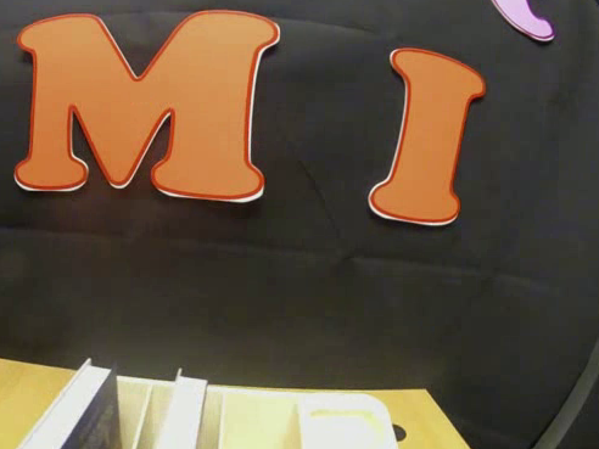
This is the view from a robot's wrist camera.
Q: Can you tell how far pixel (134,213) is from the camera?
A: Pixel (134,213) sits about 51.5 cm away.
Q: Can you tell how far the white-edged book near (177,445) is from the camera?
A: The white-edged book near (177,445) sits about 22.0 cm away.
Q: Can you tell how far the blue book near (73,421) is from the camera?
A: The blue book near (73,421) sits about 22.2 cm away.
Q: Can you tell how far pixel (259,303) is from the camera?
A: Pixel (259,303) sits about 59.3 cm away.
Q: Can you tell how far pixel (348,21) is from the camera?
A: Pixel (348,21) sits about 47.7 cm away.
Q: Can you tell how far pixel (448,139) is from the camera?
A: Pixel (448,139) sits about 54.5 cm away.
